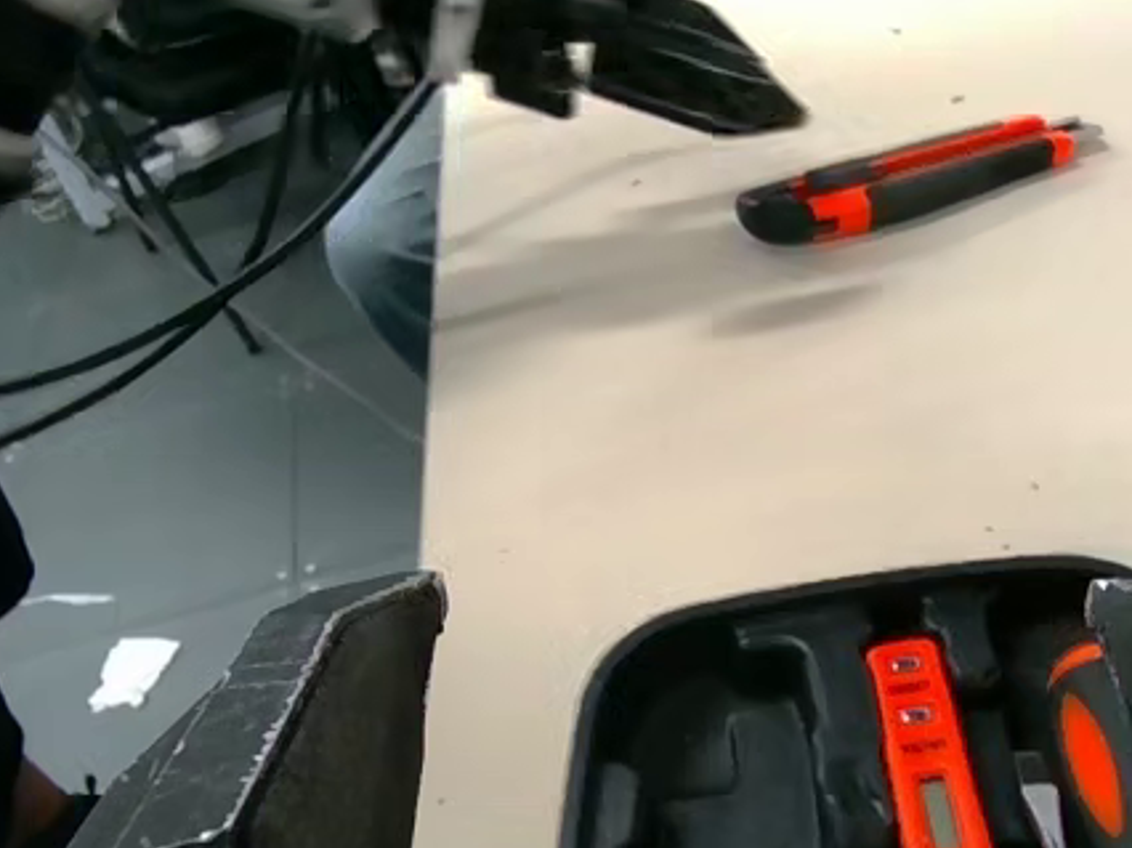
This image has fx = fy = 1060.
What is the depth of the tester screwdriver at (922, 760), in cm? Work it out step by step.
Real span ≈ 1.7 cm
Endpoints: (888, 768), (966, 752)
Span in the image = √((966 − 888)² + (768 − 752)²) = 80 px
Depth = focal length × real span ÷ span in the image = 1060 × 1.7 ÷ 80 = 22.5 cm
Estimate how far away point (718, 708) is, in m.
0.249
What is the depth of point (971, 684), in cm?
23.5
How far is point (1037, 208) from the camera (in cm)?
40.1
